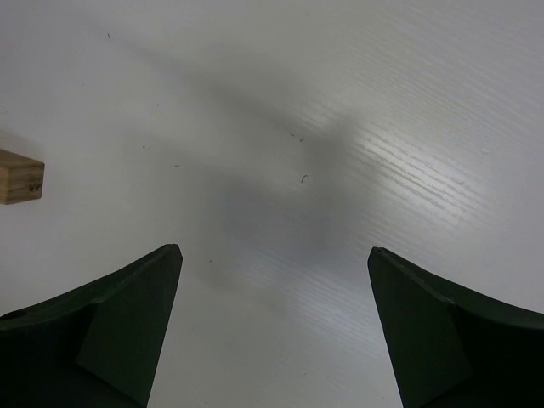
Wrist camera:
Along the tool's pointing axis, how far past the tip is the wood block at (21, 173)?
~0.096 meters

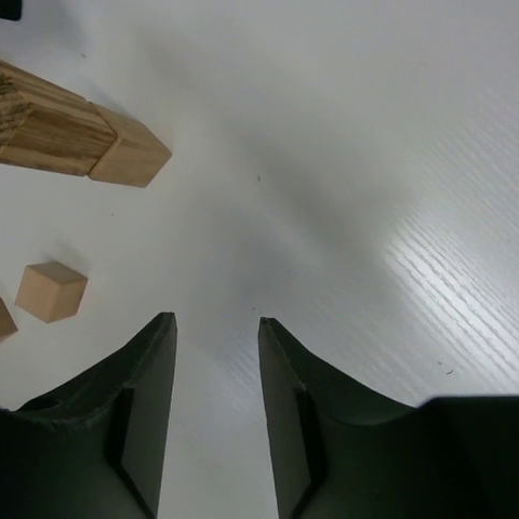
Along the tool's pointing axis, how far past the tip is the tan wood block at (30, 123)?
~0.069 meters

